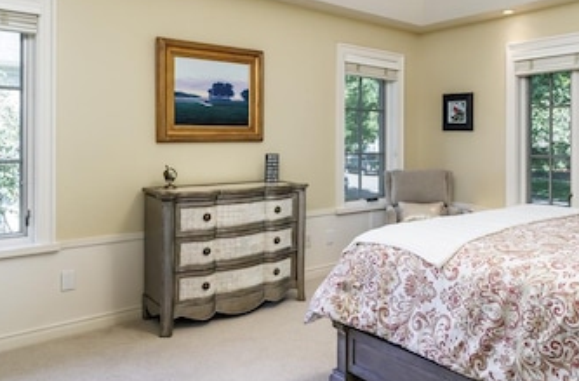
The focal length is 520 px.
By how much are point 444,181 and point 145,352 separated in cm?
296

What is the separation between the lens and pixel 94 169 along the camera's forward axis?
3.71m

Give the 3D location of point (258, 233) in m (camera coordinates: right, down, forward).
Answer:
(-0.20, 0.31, 3.95)

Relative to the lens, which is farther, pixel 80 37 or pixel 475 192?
pixel 475 192

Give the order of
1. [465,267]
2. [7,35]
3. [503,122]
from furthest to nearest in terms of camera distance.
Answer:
[503,122]
[7,35]
[465,267]

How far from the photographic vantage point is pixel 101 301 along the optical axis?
12.5 feet

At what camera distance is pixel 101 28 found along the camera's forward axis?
3630 millimetres

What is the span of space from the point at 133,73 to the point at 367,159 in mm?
2423

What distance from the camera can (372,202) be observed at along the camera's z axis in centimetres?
519

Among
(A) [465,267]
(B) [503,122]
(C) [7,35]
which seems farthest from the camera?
(B) [503,122]

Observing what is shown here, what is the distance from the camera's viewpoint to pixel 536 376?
5.51ft

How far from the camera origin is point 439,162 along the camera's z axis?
5.19 m

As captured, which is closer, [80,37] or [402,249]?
[402,249]

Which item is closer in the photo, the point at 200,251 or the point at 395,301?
the point at 395,301

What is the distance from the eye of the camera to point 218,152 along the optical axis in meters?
4.21

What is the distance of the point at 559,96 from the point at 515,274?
306 centimetres

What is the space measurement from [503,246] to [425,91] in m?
3.52

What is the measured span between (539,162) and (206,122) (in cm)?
292

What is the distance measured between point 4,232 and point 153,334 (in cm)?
112

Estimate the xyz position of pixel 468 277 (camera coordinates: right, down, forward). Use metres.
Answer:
(0.69, 0.33, 1.93)

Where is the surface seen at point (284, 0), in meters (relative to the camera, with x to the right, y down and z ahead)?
(-0.03, -1.62, 4.34)

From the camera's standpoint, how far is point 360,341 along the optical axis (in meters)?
2.44

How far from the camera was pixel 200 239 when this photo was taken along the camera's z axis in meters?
3.66
